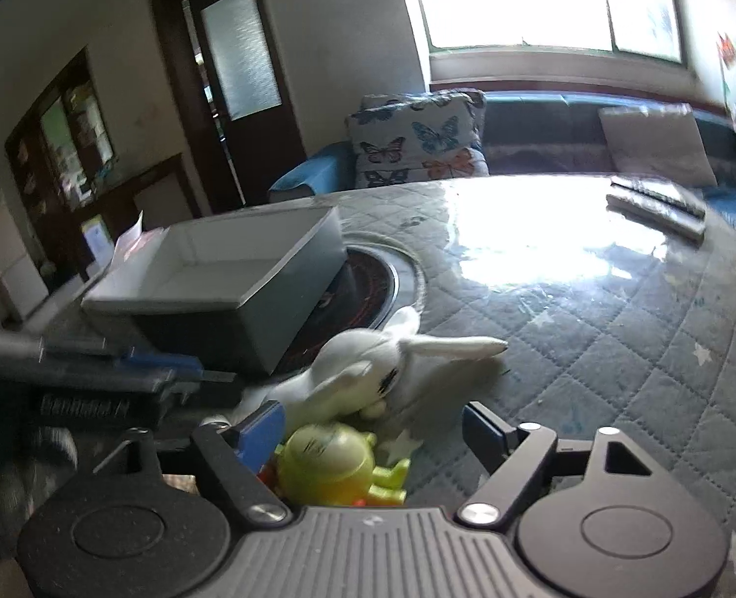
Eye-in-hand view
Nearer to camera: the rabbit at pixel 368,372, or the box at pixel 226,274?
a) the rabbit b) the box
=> a
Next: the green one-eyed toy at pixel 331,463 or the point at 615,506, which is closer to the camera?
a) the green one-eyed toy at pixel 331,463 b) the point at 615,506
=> b
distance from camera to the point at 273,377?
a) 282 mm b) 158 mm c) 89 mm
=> a
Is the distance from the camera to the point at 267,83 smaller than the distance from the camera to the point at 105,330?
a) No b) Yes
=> a
